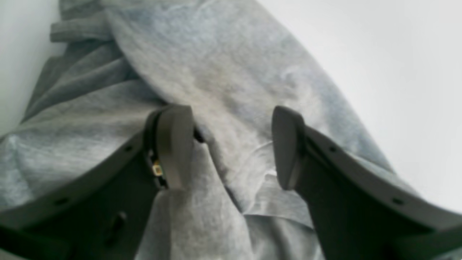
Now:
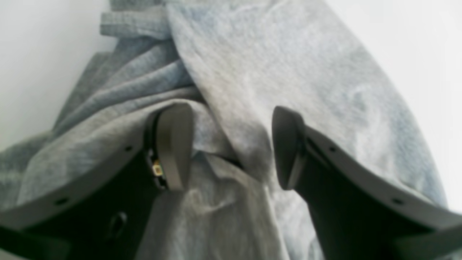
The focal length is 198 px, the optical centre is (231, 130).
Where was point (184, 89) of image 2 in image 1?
[132, 80]
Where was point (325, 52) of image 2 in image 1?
[258, 42]
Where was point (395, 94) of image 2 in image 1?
[322, 72]
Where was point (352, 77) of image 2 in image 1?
[283, 60]
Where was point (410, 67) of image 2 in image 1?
[336, 49]
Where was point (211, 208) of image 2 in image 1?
hidden
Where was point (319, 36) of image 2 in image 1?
[251, 29]
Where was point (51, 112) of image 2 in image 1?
[8, 112]
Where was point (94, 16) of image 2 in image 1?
[44, 25]
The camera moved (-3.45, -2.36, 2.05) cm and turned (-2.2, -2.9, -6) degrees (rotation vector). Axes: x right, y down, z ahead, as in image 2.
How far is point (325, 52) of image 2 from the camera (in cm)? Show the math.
Match in image 1: (258, 42)
Lens distortion: small
Corrected for the turn = (258, 42) rotated by (2.2, 2.9, 6) degrees = (279, 36)
Parallax in x = 279 − 325 = -46 px
Pixels from centre = 279 − 231 = 48 px
Depth = (focal length × move right − pixels from centre × move ahead) ÷ parallax = (198 × (-3.45) − 48 × 2.05) ÷ (-46) = (-683.1 − 98.4) ÷ (-46) = -781.5 ÷ (-46) = 17.0 cm
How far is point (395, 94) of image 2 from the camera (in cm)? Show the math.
Match in image 1: (322, 72)
Lens distortion: small
Corrected for the turn = (322, 72) rotated by (2.2, 2.9, 6) degrees = (342, 73)
Parallax in x = 342 − 395 = -53 px
Pixels from centre = 342 − 231 = 111 px
Depth = (focal length × move right − pixels from centre × move ahead) ÷ parallax = (198 × (-3.45) − 111 × 2.05) ÷ (-53) = (-683.1 − 227.55) ÷ (-53) = -910.65 ÷ (-53) = 17.2 cm
